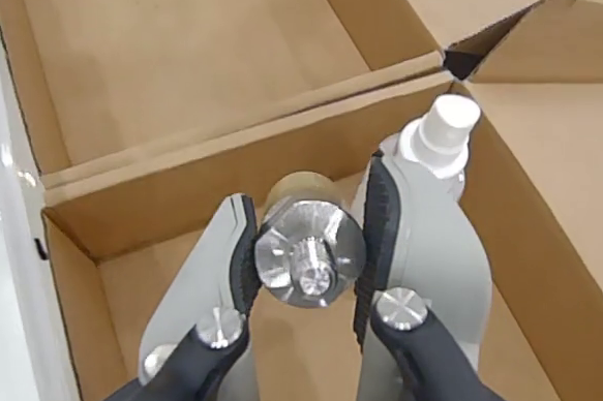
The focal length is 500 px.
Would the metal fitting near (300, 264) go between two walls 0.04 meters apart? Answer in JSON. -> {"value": true}
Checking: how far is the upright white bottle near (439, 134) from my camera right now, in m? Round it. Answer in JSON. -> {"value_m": 0.17}
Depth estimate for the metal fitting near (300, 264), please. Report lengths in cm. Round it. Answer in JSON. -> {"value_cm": 11}
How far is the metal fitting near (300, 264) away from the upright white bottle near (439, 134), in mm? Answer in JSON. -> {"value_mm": 77}
